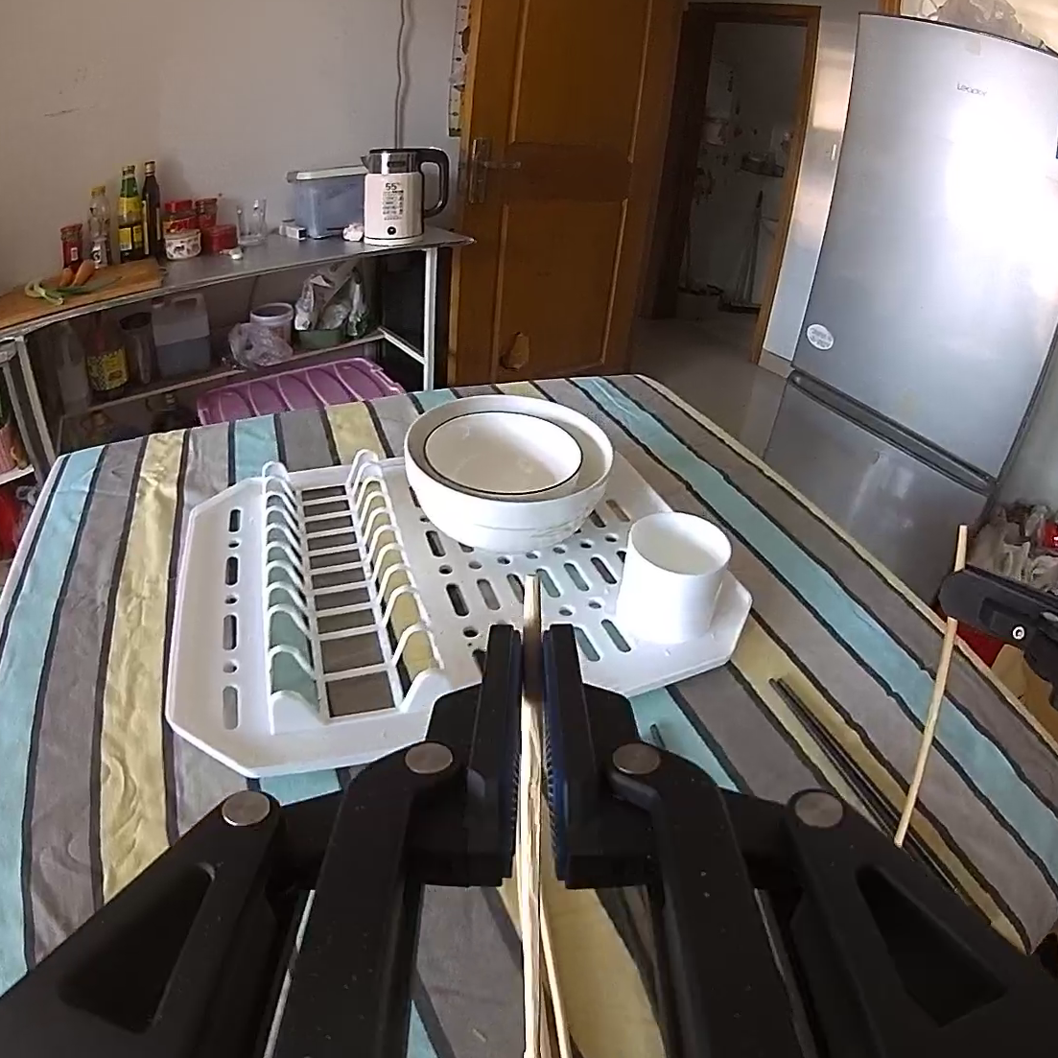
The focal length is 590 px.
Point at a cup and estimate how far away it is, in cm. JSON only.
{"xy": [677, 590], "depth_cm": 35.5}
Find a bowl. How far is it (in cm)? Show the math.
Pixel: (485, 521)
Edges: (406, 473), (609, 473)
Size in pixels = 609 − 406 = 203 px
True size ≈ 14.8 cm
Distance from the camera = focal length × true size / size in pixels = 590 × 14.8 / 203 = 43.0 cm
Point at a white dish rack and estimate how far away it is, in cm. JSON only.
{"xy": [326, 612], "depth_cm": 37.9}
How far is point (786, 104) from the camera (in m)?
2.77
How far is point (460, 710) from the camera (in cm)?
9.5
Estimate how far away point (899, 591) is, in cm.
45.6
